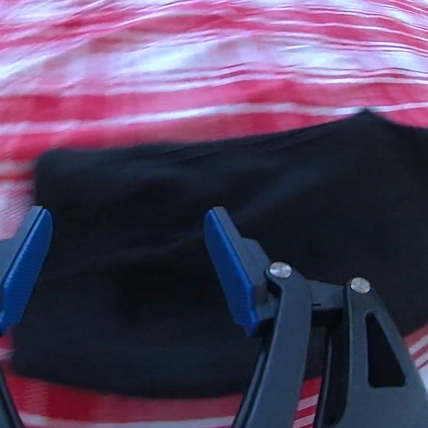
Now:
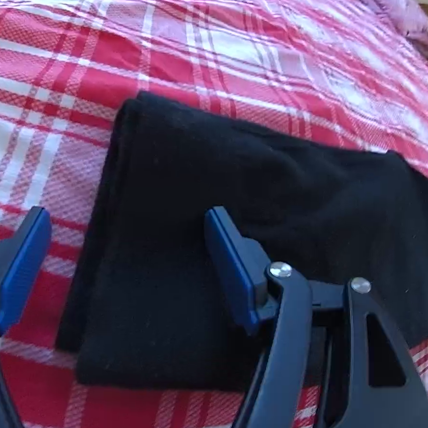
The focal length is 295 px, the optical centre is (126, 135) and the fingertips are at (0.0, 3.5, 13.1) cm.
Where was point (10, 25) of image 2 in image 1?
out of view
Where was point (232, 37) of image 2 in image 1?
[163, 48]
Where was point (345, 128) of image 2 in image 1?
[296, 103]
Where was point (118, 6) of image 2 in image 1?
[51, 60]
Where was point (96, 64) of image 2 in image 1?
[31, 126]
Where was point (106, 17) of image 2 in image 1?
[40, 76]
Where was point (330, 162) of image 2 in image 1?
[253, 156]
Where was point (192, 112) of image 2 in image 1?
[90, 153]
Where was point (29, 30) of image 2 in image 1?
out of view
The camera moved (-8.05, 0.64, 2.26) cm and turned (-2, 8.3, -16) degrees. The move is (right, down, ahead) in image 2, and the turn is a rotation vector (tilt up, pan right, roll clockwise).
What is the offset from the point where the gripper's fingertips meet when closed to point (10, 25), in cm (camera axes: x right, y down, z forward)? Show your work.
Match in image 1: out of view, so can't triangulate
Depth by eye ≈ 18.3 cm
Right of the camera ≈ -8.0 cm
Down from the camera ≈ -7.6 cm
From the fingertips = (right, down, depth) - fingertips = (-8.0, -7.6, 18.3) - (0.0, 3.5, 13.1) = (-8.0, -11.1, 5.2) cm
Is that point where the fingertips would close? no
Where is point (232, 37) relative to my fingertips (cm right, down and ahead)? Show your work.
Match in image 1: (163, 48)
Lens distortion: too large to triangulate
Depth by eye ≈ 25.7 cm
Right of the camera ≈ 10.1 cm
Down from the camera ≈ -9.3 cm
From the fingertips = (right, down, depth) - fingertips = (10.1, -9.3, 25.7) - (0.0, 3.5, 13.1) = (10.1, -12.8, 12.6) cm
Is that point where the fingertips would close? no
